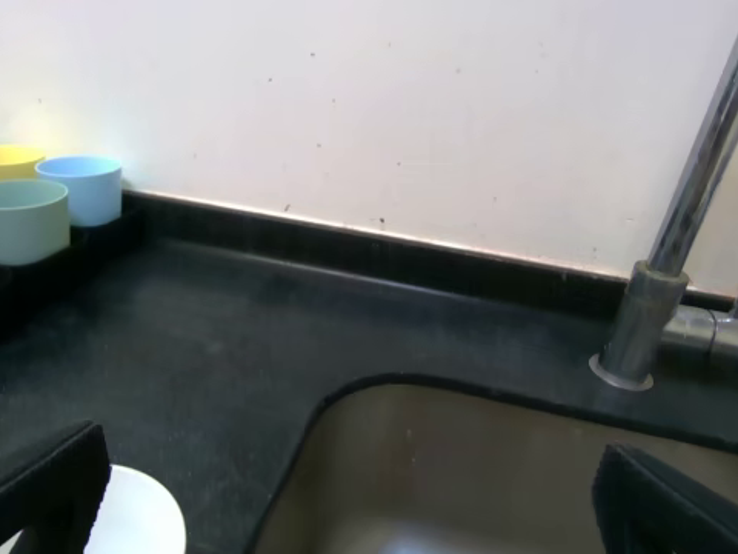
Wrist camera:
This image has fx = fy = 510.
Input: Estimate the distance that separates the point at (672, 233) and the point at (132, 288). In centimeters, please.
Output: approximately 43.6 cm
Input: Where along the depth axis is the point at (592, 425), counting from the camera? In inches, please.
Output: approximately 14.1 in
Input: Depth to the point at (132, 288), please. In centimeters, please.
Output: approximately 44.5 cm
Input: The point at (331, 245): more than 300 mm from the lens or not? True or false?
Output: true
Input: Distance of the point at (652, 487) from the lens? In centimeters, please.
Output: approximately 8.2 cm
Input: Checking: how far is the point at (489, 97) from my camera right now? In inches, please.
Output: approximately 17.6 in
